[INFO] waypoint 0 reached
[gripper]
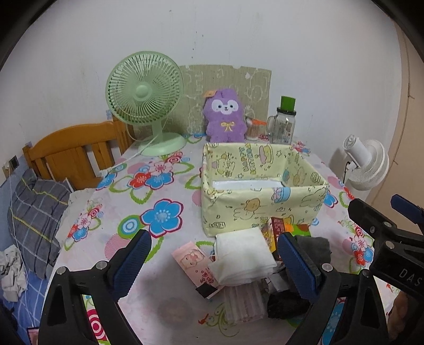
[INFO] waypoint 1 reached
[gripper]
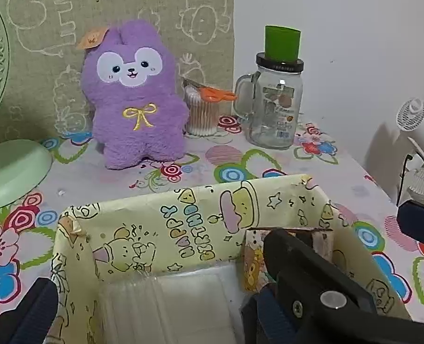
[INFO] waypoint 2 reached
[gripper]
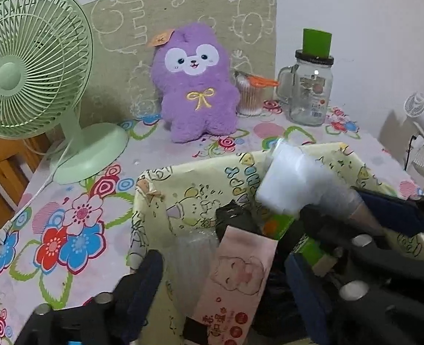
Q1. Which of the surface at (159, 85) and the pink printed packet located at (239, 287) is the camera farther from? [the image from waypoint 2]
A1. surface at (159, 85)

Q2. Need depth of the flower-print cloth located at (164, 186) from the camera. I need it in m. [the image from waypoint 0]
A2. 0.367

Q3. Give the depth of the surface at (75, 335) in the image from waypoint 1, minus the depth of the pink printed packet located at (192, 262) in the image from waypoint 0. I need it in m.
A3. -0.087

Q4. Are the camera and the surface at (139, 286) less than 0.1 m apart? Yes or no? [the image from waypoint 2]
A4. Yes

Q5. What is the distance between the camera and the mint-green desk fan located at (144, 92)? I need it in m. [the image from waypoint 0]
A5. 0.331

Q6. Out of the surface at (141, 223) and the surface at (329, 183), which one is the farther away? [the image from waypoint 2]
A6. surface at (141, 223)

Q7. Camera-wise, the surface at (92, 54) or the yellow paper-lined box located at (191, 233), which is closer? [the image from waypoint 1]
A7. yellow paper-lined box located at (191, 233)

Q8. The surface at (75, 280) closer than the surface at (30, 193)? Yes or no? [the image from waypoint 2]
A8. Yes

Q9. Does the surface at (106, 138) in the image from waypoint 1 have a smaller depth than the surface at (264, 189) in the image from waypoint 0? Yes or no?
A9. No

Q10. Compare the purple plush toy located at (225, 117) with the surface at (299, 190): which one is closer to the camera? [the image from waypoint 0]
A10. surface at (299, 190)

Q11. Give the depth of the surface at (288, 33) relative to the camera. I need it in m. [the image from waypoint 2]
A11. 0.405

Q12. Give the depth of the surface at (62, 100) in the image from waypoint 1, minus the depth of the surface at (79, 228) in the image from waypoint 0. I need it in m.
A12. 0.188

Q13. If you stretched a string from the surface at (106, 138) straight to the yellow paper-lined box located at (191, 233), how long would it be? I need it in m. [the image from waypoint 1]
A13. 0.216

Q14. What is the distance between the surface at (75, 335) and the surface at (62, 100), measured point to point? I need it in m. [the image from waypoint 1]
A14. 0.420

